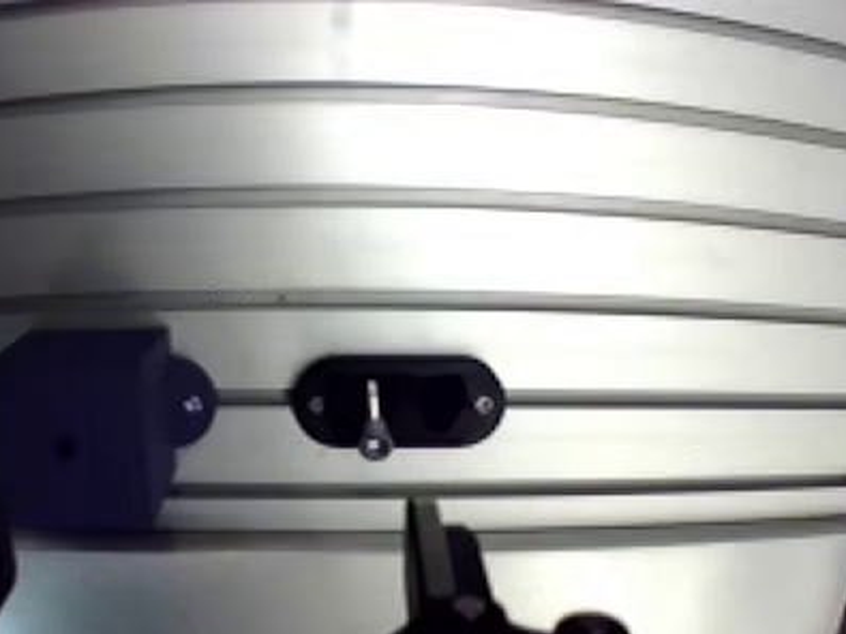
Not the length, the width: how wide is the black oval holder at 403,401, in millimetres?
Something like 46 millimetres.
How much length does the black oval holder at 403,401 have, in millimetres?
Somewhere around 106 millimetres.
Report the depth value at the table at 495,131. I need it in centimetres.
The depth is 36.7 centimetres.
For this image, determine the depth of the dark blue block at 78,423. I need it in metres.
Around 0.336 metres.
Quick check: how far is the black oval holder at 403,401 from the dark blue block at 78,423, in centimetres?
They're about 14.6 centimetres apart.
